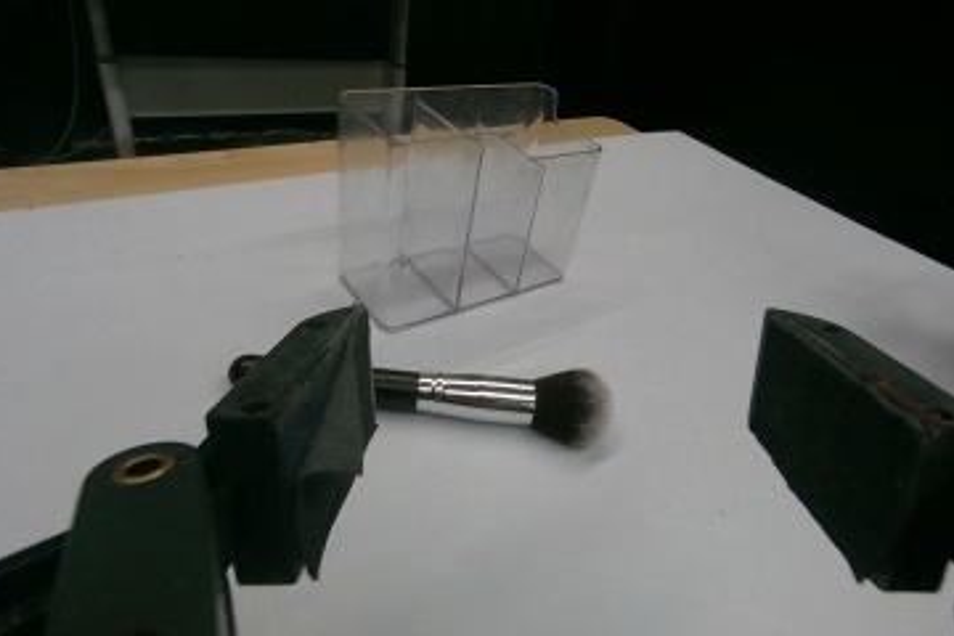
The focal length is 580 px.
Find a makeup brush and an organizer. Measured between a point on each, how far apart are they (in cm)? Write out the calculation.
Makeup brush: pixel (557, 404), depth ≈ 25.0 cm
Organizer: pixel (465, 168), depth ≈ 25.7 cm
Gap in the image plane ≈ 11.2 cm
Depth gap = 25.7 − 25.0 = 0.7 cm
Straight-line distance = √(gap in the image plane² + depth gap²) = √(11.2² + 0.7²) = 11.2 cm
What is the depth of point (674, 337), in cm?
33.6
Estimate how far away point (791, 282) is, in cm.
42.0
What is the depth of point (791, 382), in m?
0.090
